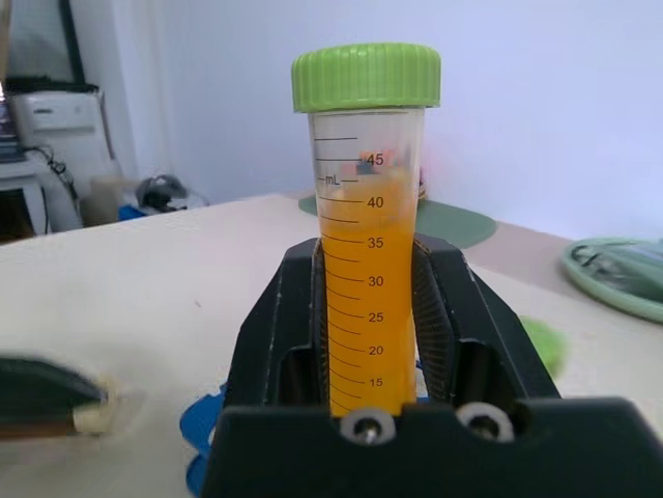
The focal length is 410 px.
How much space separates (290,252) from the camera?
3.80 inches

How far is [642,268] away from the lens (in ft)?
1.36

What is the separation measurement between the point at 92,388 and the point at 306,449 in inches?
9.90

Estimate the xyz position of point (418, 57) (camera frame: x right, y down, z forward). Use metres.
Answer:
(0.017, -0.037, 0.078)

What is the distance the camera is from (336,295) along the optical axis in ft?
0.33

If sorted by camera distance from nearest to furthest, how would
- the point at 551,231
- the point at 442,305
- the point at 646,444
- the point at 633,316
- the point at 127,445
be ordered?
the point at 646,444 → the point at 442,305 → the point at 127,445 → the point at 633,316 → the point at 551,231

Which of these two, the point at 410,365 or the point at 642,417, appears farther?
the point at 410,365

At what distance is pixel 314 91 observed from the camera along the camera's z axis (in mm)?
82

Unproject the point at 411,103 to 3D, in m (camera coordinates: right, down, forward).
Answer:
(0.017, -0.029, 0.081)

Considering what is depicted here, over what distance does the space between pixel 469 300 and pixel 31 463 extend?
272mm

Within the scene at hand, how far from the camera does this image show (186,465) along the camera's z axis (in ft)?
0.76

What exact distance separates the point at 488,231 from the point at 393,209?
57.4cm

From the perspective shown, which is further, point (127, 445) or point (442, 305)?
point (127, 445)

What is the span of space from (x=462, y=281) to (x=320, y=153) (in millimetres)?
41

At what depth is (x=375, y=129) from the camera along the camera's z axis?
8.4cm

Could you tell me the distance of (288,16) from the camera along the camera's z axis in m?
0.82

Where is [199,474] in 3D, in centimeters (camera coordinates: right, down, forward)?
(-7.0, 12.3, 22.1)

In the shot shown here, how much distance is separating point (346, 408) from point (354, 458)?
0.06 meters

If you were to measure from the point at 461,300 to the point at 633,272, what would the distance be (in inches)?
17.55

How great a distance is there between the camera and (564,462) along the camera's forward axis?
0.05 meters

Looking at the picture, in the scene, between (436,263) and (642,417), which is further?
(436,263)

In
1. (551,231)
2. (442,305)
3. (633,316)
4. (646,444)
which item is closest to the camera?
(646,444)

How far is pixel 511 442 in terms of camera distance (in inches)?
2.08
